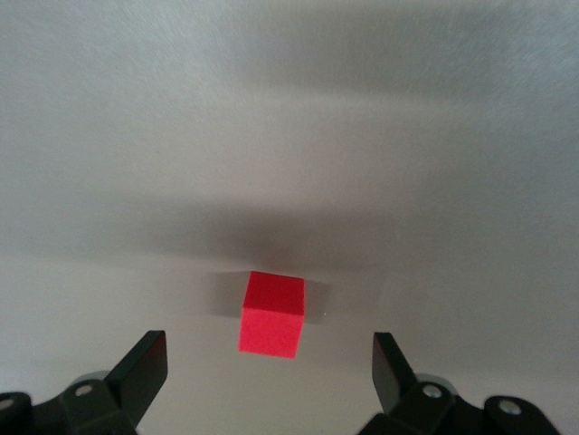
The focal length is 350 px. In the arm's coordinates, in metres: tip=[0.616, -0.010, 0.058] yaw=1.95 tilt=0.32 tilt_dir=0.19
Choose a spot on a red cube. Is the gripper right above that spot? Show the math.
Red cube: pixel (272, 314)
Spot straight below the gripper: (277, 309)
Gap right in the image ≈ -0.002 m
Gap up in the image ≈ -0.001 m
Image right, in the arm's axes = (cos(yaw), sin(yaw)) = (cos(1.95), sin(1.95)) = (-0.370, 0.929)
Image up, in the arm's axes = (-sin(yaw), cos(yaw)) = (-0.929, -0.370)
Move = gap right * image right + gap up * image up = -0.002 * (-0.370, 0.929) + (-0.001) * (-0.929, -0.370) = (0.002, -0.001) m
New position = tip + move = (0.616, -0.010) + (0.002, -0.001) = (0.618, -0.011) m
Length of the move = sqrt(0.002^2 + (-0.001)^2) = 0.002 m
Lined up (within 0.02 m)? 0.002 < 0.02, so yes
